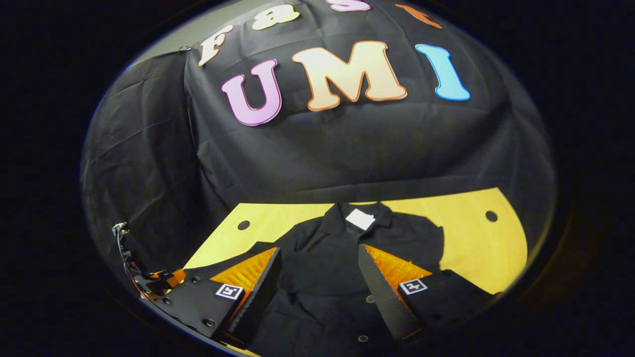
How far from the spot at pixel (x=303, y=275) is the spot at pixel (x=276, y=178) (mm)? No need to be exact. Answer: 545
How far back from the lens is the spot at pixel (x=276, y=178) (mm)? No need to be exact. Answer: 758
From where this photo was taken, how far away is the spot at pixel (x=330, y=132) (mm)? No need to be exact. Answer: 562
